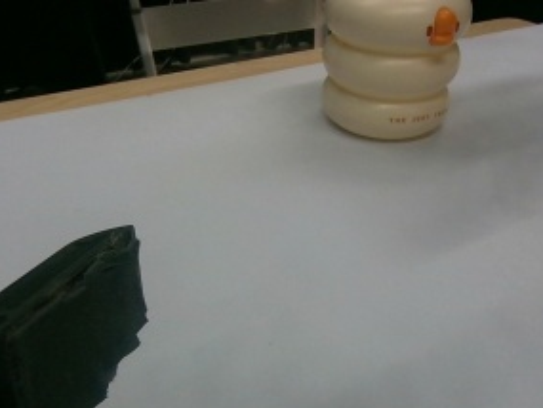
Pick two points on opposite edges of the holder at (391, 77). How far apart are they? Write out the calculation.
Physical span: about 9.4 cm
Edges: (326, 70), (458, 70)
Apparent span = 458 - 326 = 132 px
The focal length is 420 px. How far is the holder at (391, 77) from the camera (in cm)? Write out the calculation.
Distance from the camera = focal length * physical span / apparent span = 420 * 9.4 / 132 = 29.9 cm
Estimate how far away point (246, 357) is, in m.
0.18
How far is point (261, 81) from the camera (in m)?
0.41
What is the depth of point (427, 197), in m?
0.27
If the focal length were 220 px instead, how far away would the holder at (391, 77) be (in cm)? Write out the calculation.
Distance from the camera = focal length * physical span / apparent span = 220 * 9.4 / 132 = 15.7 cm
